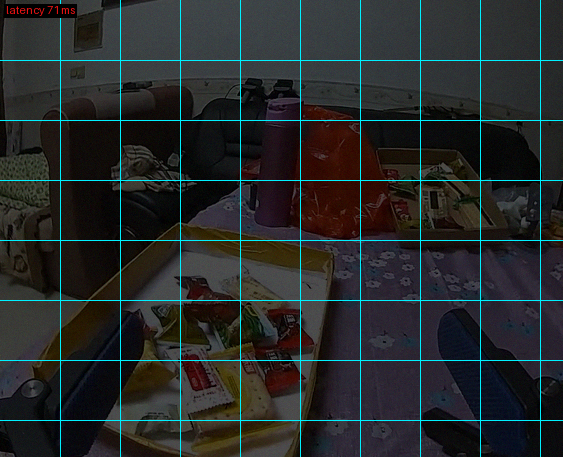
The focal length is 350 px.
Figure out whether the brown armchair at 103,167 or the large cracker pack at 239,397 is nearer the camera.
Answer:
the large cracker pack
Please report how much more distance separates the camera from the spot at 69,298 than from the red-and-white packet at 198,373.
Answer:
approx. 49.7 in
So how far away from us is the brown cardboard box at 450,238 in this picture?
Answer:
approx. 21.1 in
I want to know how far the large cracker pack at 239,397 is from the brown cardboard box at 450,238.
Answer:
approx. 17.0 in
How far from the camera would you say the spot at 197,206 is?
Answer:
approx. 63.8 in
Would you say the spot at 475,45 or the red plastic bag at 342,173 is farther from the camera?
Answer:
the spot at 475,45
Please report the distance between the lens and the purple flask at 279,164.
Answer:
approx. 23.2 in
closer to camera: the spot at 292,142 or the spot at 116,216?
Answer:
the spot at 292,142
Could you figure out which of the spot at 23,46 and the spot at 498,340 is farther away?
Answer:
the spot at 23,46
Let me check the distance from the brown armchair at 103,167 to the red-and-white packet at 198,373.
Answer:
approx. 54.0 in
